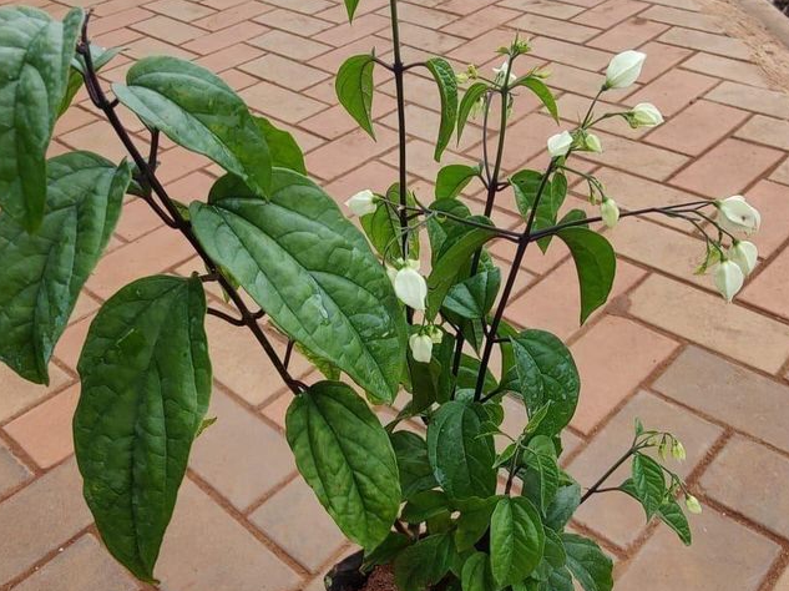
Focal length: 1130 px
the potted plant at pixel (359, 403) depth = 558mm
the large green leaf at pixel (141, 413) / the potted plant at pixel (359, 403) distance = 113mm
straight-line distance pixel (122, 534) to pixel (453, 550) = 200mm
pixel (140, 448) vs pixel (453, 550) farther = Pixel (453, 550)
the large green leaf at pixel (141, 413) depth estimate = 495mm
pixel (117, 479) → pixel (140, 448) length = 18mm
